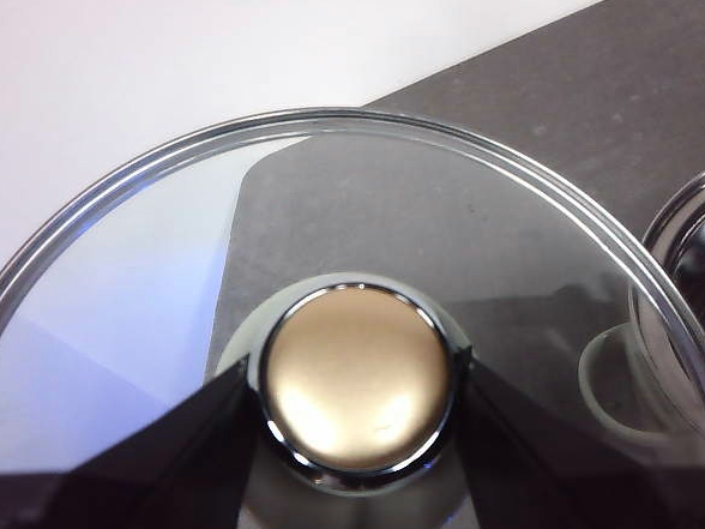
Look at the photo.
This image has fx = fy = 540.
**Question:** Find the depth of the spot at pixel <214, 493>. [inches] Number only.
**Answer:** 3.8

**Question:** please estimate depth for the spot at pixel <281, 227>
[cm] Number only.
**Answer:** 76.6

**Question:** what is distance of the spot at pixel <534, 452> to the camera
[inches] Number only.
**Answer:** 3.3

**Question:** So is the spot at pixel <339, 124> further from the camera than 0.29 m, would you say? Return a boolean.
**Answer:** False

